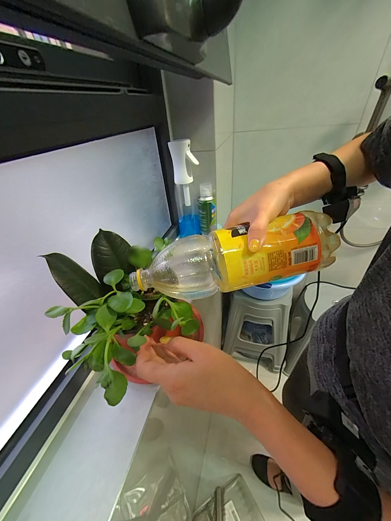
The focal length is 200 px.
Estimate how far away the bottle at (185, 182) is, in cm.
59.2
